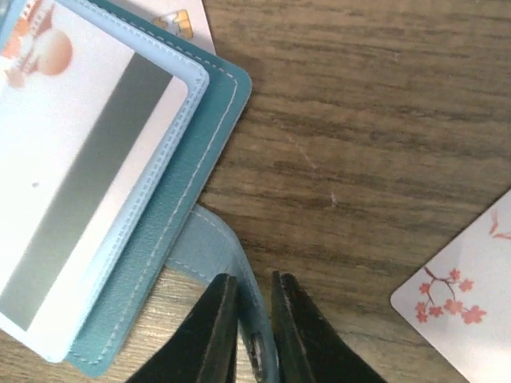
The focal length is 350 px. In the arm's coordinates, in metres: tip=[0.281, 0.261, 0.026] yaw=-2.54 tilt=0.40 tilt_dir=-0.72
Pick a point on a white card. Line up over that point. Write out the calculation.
White card: at (469, 300)
Going straight down, the gripper lands at: (254, 295)
Error right in the picture ≈ 0.063 m
Error up in the picture ≈ -0.004 m
Picture right, in the arm's axes = (cos(yaw), sin(yaw)) = (cos(-2.54), sin(-2.54)) = (-0.824, -0.566)
Picture up, in the arm's axes = (-sin(yaw), cos(yaw)) = (0.566, -0.824)
Move = error right * picture right + error up * picture up = 0.063 * (-0.824, -0.566) + (-0.004) * (0.566, -0.824) = (-0.054, -0.032) m
Goal = tip + move = (0.281, 0.261) + (-0.054, -0.032) = (0.227, 0.229) m
Length of the move = sqrt((-0.054)^2 + (-0.032)^2) = 0.063 m
Already lined up (within 0.02 m)? 0.063 >= 0.02, so no
